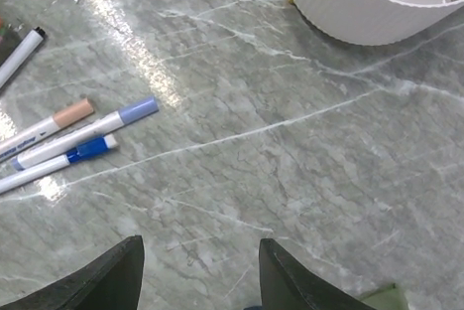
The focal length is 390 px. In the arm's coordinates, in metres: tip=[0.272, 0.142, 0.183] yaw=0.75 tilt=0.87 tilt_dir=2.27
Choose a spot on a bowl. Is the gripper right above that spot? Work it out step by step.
Bowl: at (364, 10)
Spot straight below the gripper: (193, 217)
Error right in the picture ≈ 0.108 m
Error up in the picture ≈ 0.138 m
Picture right, in the arm's axes = (cos(yaw), sin(yaw)) = (cos(0.75), sin(0.75)) = (0.732, 0.682)
Picture up, in the arm's axes = (-sin(yaw), cos(yaw)) = (-0.682, 0.732)
Move = error right · picture right + error up · picture up = 0.108 · (0.732, 0.682) + 0.138 · (-0.682, 0.732) = (-0.015, 0.175) m
New position = tip + move = (0.272, 0.142) + (-0.015, 0.175) = (0.257, 0.317) m
Length of the move = √((-0.015)² + 0.175²) = 0.176 m
Lined up (within 0.02 m)? 0.176 ≥ 0.02, so no
